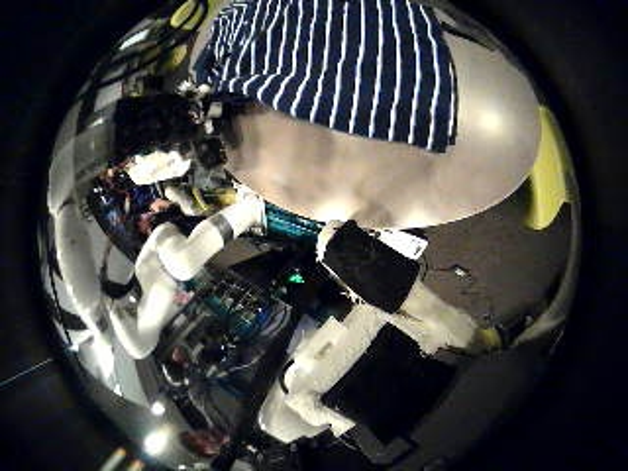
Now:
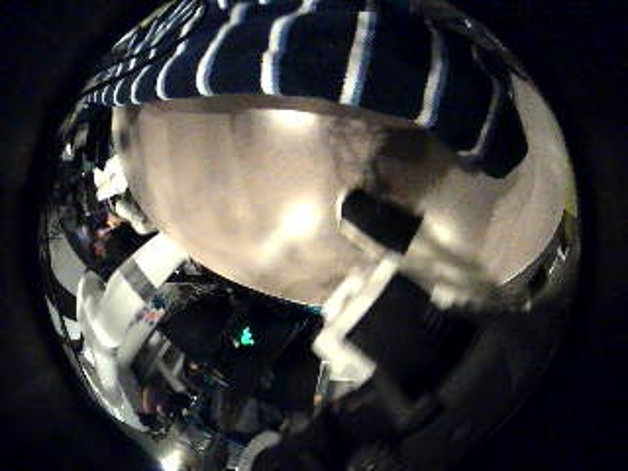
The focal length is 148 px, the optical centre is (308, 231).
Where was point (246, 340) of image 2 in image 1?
[297, 280]
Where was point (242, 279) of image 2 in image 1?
[319, 213]
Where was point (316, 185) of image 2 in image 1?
[365, 161]
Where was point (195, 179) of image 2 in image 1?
[309, 157]
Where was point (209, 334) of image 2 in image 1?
[271, 273]
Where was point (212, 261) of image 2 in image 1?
[301, 204]
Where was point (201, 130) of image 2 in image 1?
[318, 137]
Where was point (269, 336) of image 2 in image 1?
[317, 276]
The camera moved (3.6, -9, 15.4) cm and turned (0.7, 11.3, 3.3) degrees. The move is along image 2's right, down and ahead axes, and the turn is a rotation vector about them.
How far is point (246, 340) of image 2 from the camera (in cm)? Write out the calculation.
In image 1: (297, 280)
Lens distortion: too large to triangulate
Estimated depth ≈ 27.3 cm
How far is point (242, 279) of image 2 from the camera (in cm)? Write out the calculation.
In image 1: (319, 213)
Lens distortion: small
Corrected for the turn = (319, 213) rotated by (-0.7, -11.3, -3.3) degrees = (289, 215)
Disparity in y = 215 − 279 = -64 px
Pixels from centre = 215 − 231 = -16 px
Depth = (focal length × move down − pixels from centre × move ahead) ÷ disparity = (148 × (-9) − (-16) × 15.4) ÷ (-64) = (-1332 − (-246.4)) ÷ (-64) = -1085.6 ÷ (-64) = 17.0 cm
